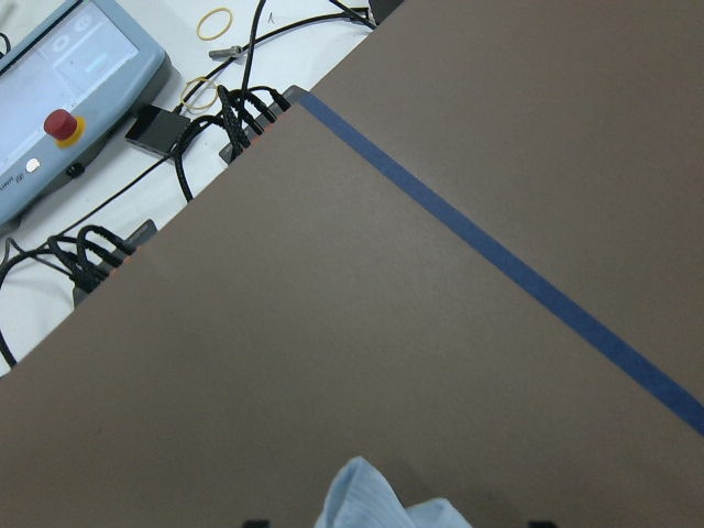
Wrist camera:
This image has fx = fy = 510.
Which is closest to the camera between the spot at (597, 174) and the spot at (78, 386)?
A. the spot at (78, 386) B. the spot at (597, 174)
B
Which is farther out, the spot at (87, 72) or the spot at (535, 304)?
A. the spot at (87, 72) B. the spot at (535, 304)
A
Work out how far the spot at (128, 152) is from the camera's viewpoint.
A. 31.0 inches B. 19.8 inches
B
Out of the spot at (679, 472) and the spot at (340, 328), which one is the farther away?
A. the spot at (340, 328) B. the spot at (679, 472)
A
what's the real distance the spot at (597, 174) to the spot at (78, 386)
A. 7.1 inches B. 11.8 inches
B
